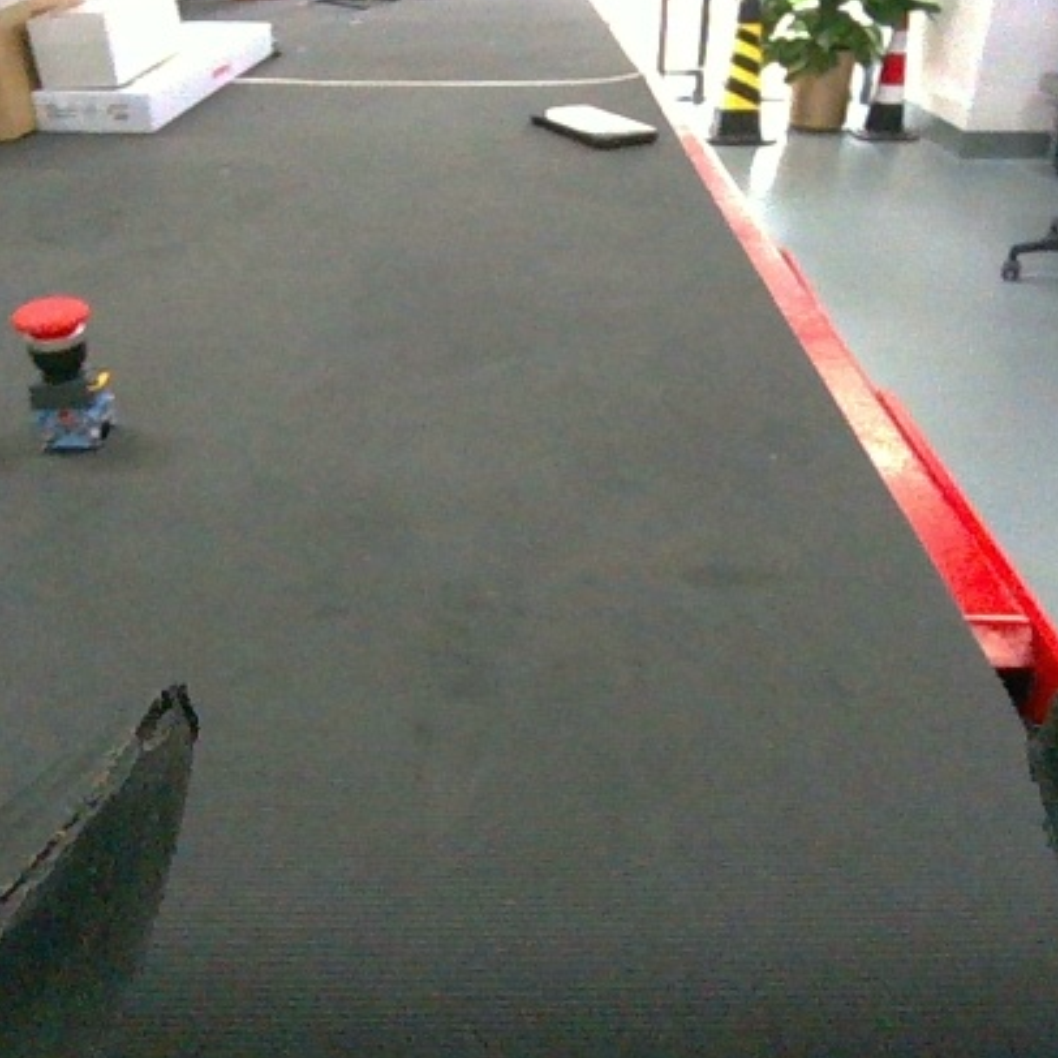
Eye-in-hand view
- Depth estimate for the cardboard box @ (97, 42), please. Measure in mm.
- About 1200 mm from the camera.
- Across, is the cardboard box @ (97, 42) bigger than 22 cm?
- No
